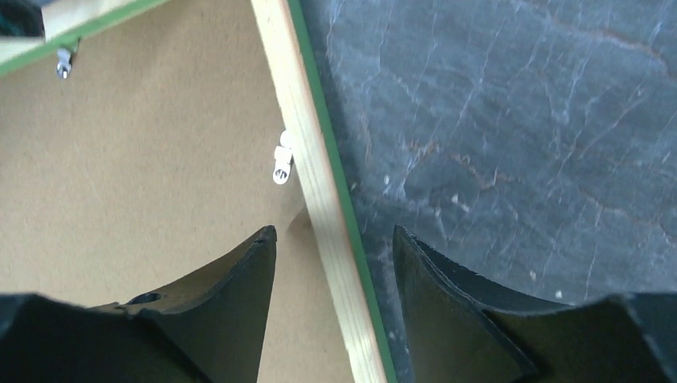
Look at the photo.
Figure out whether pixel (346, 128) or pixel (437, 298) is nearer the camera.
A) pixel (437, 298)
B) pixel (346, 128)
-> A) pixel (437, 298)
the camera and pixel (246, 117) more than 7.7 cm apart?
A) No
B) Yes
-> B) Yes
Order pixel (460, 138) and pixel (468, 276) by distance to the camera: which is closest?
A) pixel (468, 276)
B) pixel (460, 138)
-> A) pixel (468, 276)
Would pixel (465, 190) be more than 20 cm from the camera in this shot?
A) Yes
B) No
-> B) No
